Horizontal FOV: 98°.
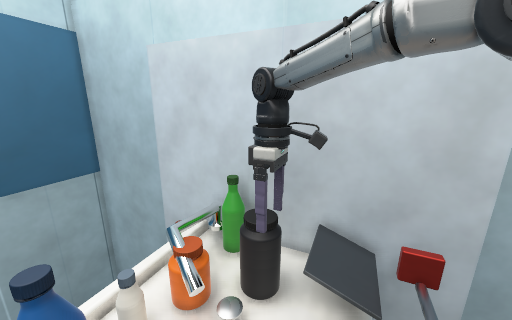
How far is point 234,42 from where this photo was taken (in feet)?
1.92

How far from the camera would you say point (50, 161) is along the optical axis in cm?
103.5

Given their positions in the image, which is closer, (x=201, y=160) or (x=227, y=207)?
(x=227, y=207)

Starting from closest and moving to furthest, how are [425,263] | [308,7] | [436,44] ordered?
1. [436,44]
2. [425,263]
3. [308,7]

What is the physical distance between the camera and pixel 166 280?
1.758 ft

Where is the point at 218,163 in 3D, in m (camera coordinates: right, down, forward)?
(-0.117, 0.011, 0.693)

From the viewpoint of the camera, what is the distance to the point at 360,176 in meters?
0.53

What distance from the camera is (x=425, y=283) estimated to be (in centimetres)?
44.1

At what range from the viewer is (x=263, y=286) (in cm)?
47.0

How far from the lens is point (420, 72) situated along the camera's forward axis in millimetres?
442

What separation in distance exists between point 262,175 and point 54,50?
123.7 centimetres

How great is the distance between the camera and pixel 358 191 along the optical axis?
541 mm

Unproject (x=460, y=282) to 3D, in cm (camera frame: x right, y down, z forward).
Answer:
(45.5, 27.2, 49.6)

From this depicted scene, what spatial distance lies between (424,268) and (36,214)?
1.45m

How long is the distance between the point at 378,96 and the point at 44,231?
1457 mm

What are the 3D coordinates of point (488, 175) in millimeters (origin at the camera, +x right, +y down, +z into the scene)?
(454, 30, 435)

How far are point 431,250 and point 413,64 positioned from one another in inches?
16.08

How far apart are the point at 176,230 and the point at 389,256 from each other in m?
0.51

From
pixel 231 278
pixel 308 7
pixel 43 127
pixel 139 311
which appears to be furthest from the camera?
pixel 43 127

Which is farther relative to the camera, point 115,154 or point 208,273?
point 115,154

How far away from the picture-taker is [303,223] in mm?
620

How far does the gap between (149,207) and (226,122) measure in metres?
0.76
